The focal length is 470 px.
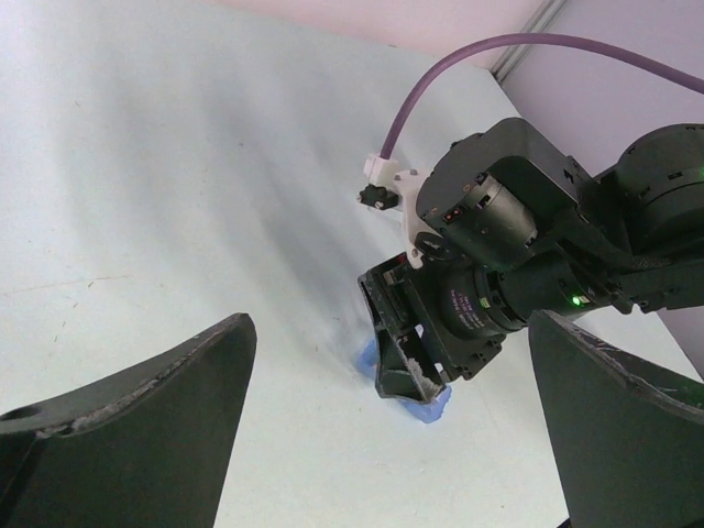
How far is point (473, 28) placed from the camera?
847 millimetres

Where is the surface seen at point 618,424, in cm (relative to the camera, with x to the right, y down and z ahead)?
(5.0, 3.0, 8.3)

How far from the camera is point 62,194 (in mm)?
387

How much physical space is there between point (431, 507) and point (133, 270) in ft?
0.978

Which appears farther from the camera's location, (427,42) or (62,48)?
(427,42)

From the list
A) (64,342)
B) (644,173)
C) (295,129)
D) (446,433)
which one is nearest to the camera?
(644,173)

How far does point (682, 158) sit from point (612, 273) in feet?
0.206

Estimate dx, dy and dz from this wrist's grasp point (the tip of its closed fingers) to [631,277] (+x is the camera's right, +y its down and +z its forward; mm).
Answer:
(122, -13, 67)

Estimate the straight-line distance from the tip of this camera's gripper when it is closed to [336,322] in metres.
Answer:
0.285

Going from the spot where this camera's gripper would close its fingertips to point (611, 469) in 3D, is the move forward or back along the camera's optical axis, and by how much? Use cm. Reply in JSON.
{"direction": "back", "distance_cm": 6.3}

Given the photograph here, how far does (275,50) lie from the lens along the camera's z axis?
0.627m

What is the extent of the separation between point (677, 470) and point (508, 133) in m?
0.177

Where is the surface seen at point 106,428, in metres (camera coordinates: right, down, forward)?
(-0.037, 0.025, 0.075)

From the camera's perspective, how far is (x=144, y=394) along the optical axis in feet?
0.289

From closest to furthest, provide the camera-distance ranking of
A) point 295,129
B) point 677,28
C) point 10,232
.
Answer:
point 10,232 < point 295,129 < point 677,28

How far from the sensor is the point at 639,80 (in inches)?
29.74

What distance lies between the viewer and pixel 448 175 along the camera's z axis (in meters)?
0.239

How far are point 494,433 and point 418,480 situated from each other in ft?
0.330

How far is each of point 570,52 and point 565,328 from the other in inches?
36.16

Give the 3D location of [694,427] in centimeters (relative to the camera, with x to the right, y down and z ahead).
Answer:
(4.9, 2.3, 6.3)

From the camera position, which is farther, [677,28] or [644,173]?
[677,28]

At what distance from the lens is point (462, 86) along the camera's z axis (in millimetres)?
827

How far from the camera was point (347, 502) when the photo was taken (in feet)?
1.138

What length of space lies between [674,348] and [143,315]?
714mm

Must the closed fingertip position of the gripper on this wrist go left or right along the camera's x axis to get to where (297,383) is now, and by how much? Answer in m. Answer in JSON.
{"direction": "left", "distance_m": 0.055}

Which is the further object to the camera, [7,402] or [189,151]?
[189,151]

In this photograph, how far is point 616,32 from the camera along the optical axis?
778mm
